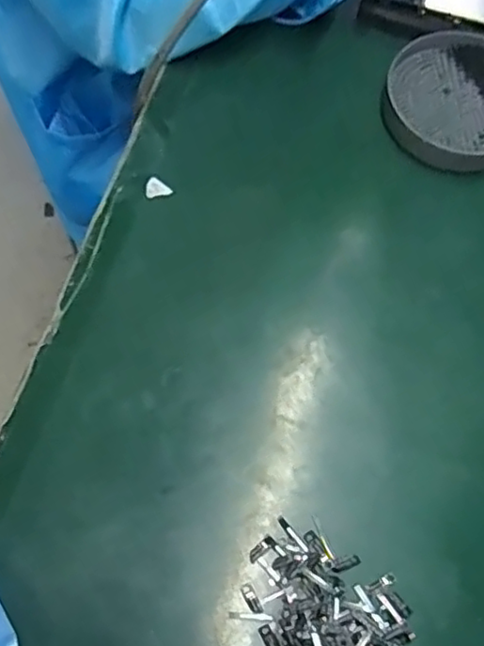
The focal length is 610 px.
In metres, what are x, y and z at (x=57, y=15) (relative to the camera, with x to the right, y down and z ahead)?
(-0.141, -0.223, 0.533)

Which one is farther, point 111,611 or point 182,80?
point 182,80

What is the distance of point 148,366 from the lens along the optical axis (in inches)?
15.98

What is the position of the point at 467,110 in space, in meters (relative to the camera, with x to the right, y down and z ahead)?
(0.170, -0.151, 0.518)

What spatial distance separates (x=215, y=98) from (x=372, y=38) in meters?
0.14

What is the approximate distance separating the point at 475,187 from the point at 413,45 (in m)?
0.12

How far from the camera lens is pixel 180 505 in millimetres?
357

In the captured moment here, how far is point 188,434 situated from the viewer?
1.258 ft

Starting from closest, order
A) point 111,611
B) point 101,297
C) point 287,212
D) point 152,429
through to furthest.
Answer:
point 111,611, point 152,429, point 101,297, point 287,212

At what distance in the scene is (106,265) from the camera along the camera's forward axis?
43.7 centimetres

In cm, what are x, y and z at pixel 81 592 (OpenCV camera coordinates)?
(-9.4, 15.6, 33.0)

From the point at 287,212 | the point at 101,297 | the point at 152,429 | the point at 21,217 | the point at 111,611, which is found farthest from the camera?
the point at 21,217

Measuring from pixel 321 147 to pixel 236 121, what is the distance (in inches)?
2.65

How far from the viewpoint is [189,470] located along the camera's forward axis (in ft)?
1.21

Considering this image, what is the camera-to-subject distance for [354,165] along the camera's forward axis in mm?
499

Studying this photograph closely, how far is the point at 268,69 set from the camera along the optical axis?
21.30 inches

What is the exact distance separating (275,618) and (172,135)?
35.7 centimetres

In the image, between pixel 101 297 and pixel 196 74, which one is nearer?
pixel 101 297

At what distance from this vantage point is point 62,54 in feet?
2.25

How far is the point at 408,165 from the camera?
0.50 m

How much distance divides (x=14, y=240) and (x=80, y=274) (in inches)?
41.12

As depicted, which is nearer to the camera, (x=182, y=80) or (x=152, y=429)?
(x=152, y=429)

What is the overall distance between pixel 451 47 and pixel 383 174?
0.12m
